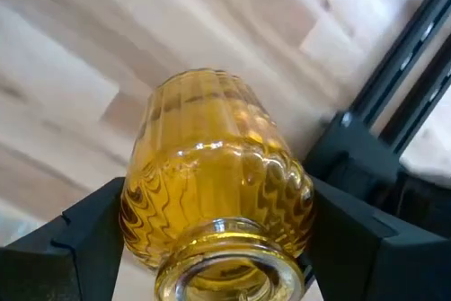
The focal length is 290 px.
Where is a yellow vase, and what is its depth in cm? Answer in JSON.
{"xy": [216, 184], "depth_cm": 7.3}
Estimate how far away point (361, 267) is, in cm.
6.6
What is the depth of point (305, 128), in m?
0.30
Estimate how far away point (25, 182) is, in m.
0.24
